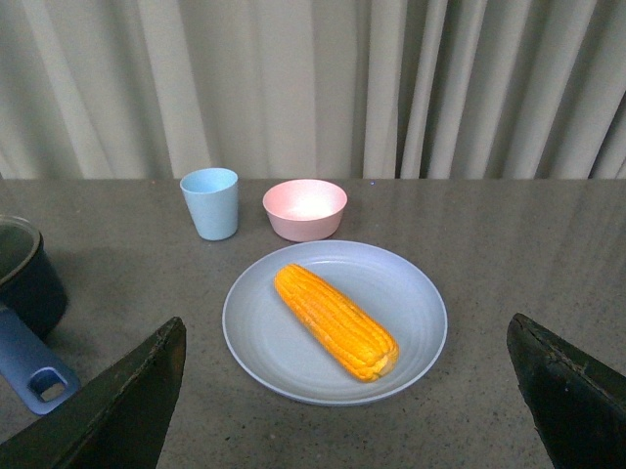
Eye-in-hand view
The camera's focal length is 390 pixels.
Question: In the wrist camera image, what side-to-side and up-down translation aligns the tool tip with the corn @ 353,337? Tell me briefly.
Answer: About 2.6 cm right and 17.4 cm down.

Question: Is the plate @ 268,341 left or right of the gripper, and by how much? Answer in a sentence.
Answer: My estimate is 5.3 cm left.

Question: In the wrist cam view, is the plate @ 268,341 up or down from where the gripper points, and by how much? Tell me briefly.
Answer: Approximately 21.1 cm down.

